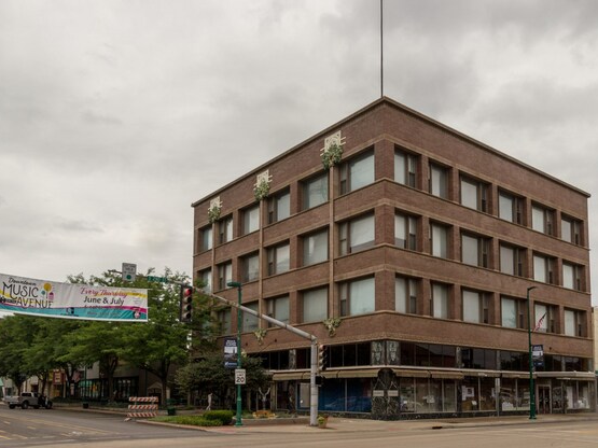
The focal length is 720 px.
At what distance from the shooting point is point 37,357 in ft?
238

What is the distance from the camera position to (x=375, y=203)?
152 ft

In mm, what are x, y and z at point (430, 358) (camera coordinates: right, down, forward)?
(8527, 8700, 46633)

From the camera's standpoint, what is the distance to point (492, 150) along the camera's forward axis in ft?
180

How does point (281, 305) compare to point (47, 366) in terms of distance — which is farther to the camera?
point (47, 366)

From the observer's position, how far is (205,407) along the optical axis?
60.4m

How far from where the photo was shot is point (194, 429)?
36266 millimetres

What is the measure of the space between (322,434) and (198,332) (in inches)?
1272

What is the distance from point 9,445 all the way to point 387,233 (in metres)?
26.8

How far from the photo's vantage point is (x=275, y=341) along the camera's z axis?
55.8m

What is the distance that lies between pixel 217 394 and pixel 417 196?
20124mm

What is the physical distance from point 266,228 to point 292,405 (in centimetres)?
1442

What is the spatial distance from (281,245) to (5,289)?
76.9ft

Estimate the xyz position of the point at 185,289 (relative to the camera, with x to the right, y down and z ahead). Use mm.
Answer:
(-5045, 2908, 32231)

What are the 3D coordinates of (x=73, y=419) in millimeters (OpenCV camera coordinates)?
(-13997, 12157, 45017)

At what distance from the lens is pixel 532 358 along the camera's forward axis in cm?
4893

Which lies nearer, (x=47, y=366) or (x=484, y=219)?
(x=484, y=219)

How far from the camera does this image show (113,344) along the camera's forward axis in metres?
57.4

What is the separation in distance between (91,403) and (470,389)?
40587 millimetres

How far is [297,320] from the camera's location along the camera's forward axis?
5291cm

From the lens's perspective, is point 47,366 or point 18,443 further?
point 47,366

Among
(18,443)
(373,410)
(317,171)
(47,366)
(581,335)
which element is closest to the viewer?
(18,443)

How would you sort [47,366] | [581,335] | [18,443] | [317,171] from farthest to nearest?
[47,366]
[581,335]
[317,171]
[18,443]
